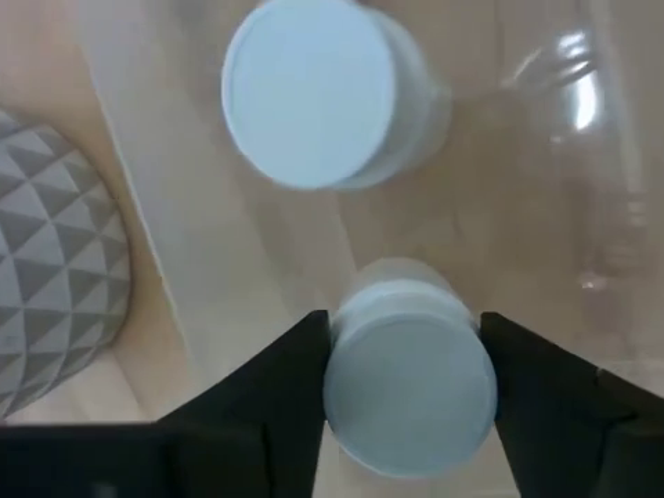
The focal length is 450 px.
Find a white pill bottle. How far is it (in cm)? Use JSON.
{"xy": [406, 376], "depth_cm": 8.7}
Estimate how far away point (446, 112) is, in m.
0.14
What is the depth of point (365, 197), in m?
0.16
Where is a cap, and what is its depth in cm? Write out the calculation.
Pixel: (406, 299)
Edge pixels: (330, 362), (495, 377)
Size in pixels = √((495 - 330)² + (377 - 362)²) = 166 px
Real size ≈ 3.2 cm
Depth = focal length × real size / size in pixels = 450 × 3.2 / 166 = 8.7 cm
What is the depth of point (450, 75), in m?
0.14
